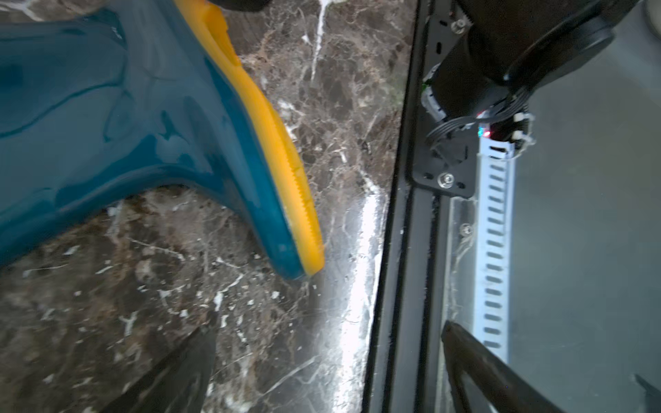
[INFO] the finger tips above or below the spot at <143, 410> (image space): above
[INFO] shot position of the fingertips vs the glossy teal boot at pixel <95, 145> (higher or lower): lower
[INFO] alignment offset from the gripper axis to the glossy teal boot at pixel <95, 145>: 150 mm left; 53 mm up
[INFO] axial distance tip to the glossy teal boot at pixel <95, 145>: 87 mm
